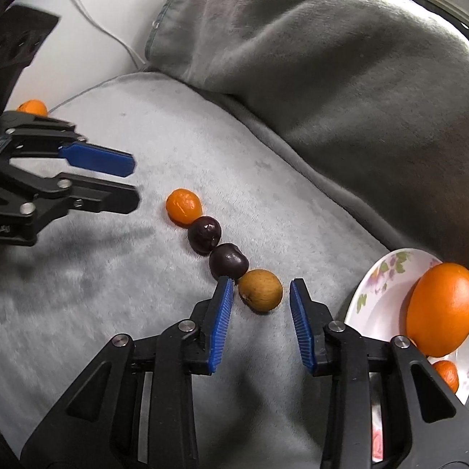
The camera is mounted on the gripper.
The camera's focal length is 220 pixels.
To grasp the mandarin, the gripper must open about 2.6 cm.
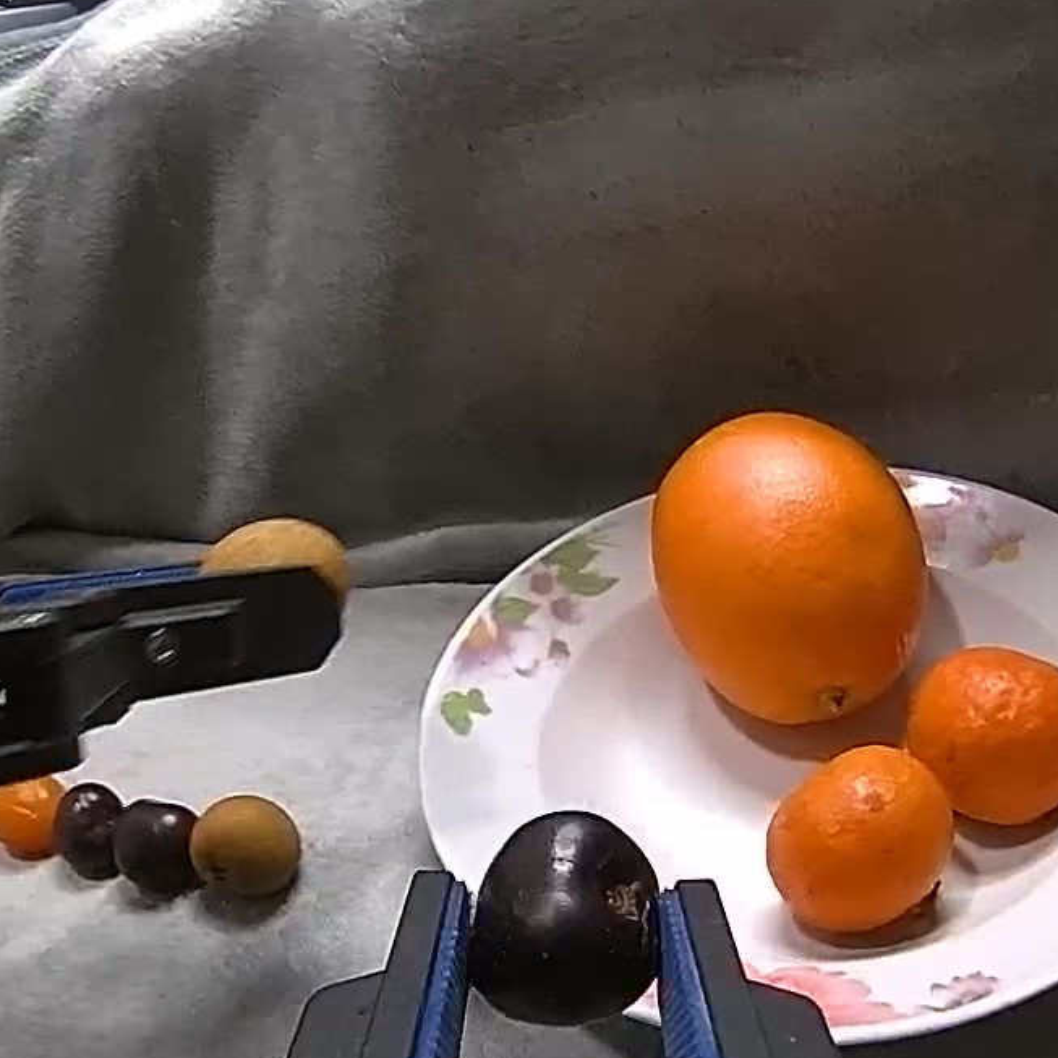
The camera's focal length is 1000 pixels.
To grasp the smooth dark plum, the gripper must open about 2.2 cm.
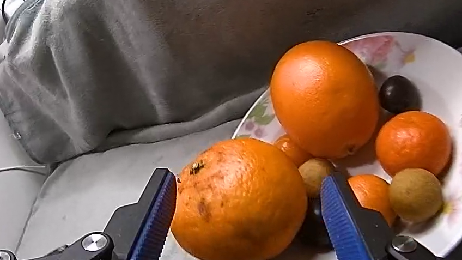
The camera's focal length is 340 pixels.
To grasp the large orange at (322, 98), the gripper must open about 6.3 cm.
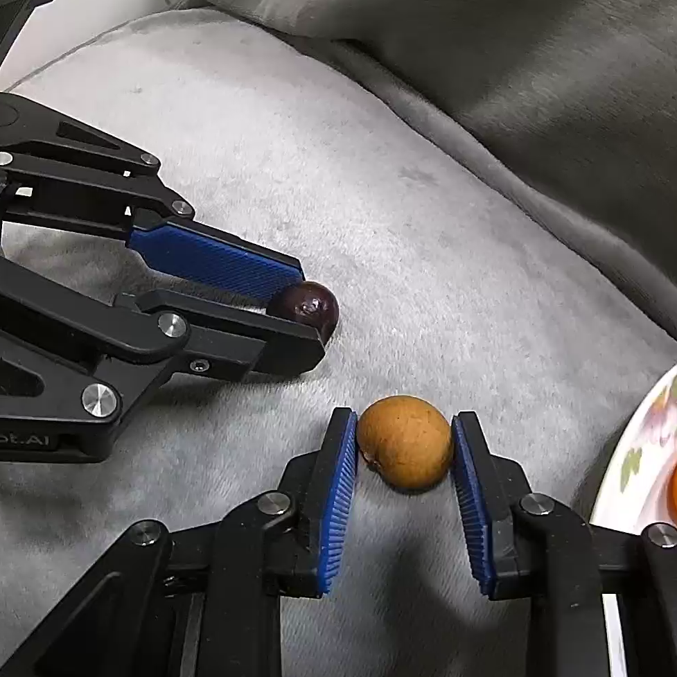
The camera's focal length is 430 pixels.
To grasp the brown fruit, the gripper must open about 2.8 cm.
